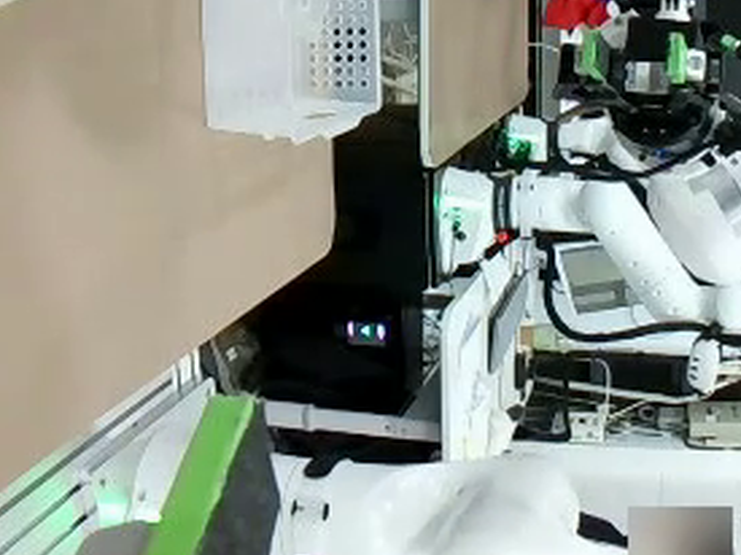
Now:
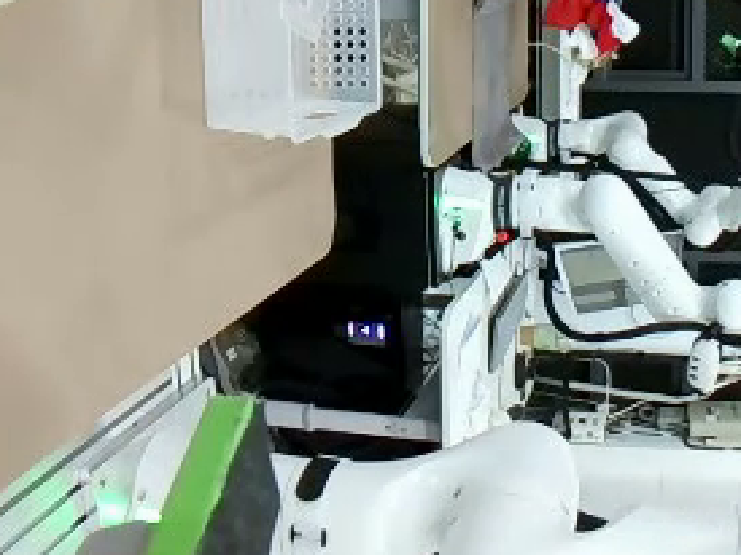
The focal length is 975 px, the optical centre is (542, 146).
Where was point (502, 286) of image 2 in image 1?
[502, 287]
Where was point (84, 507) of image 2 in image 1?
[84, 508]
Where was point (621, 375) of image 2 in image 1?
[620, 376]
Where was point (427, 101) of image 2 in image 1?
[427, 101]
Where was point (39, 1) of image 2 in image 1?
[39, 2]
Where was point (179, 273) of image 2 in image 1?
[179, 273]
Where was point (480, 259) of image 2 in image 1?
[480, 260]
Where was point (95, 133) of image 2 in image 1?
[96, 133]
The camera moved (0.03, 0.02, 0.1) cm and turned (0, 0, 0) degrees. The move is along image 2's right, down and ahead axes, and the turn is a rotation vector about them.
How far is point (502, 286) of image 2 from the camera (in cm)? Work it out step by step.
In image 1: (502, 287)
Lens distortion: small
Without the rotation = (502, 287) rotated by (0, 0, 0) degrees = (502, 287)
Disparity in y = 287 - 286 = 1 px, too small to triangulate
Depth by eye ~ 234.4 cm
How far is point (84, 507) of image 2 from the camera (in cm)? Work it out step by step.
In image 1: (84, 508)
Lens distortion: too large to triangulate
Depth by eye ~ 72.5 cm
